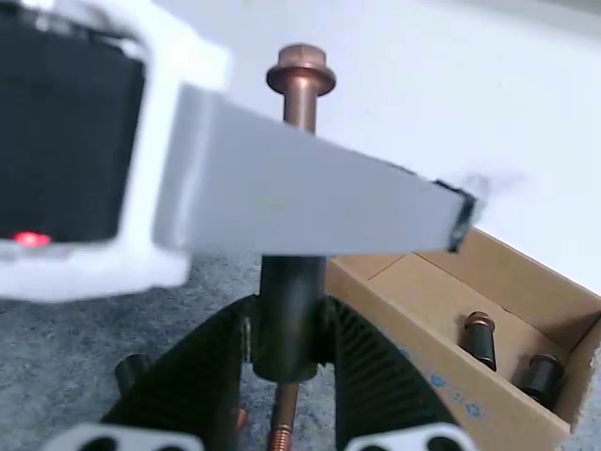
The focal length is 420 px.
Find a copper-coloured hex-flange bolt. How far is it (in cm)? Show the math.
Location: (479, 343)
Edge pixels: (463, 342), (493, 340)
Size in the image = sqrt((493 - 463)^2 + (342 - 340)^2) = 30 px
Actual size ≈ 1.9 cm
Depth = focal length * actual size / size in the image = 420 * 1.9 / 30 = 26.6 cm
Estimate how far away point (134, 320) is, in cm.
25.3
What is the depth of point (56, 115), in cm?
4.7
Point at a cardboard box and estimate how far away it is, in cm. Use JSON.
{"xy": [418, 296], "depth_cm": 33.7}
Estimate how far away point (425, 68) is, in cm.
42.7
